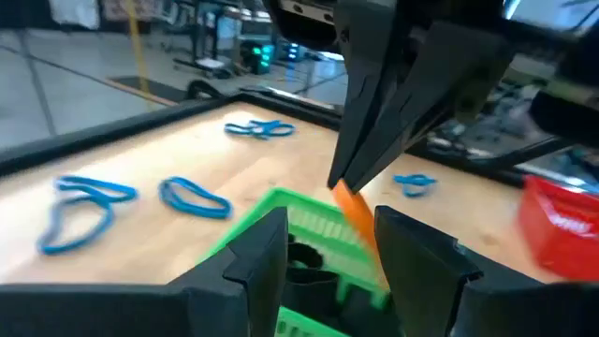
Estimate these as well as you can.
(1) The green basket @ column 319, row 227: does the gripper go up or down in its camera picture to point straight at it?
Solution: down
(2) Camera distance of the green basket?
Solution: 0.248 meters
